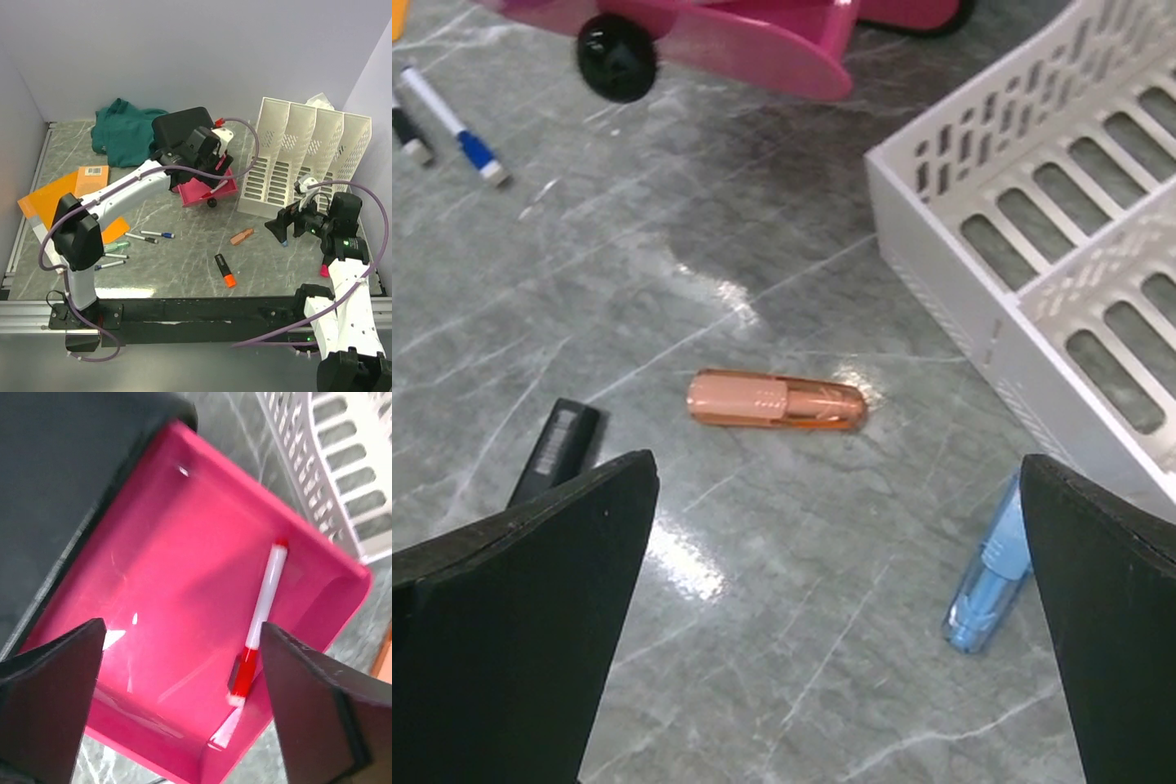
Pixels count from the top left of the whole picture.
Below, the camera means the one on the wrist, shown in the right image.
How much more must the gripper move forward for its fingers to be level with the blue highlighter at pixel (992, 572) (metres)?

About 0.036 m along the axis.

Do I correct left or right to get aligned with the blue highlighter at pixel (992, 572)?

Looks like right.

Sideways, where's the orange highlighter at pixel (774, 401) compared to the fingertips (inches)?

1.4 in to the left, roughly.

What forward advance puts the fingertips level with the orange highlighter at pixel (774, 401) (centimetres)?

Approx. 11.0 cm.

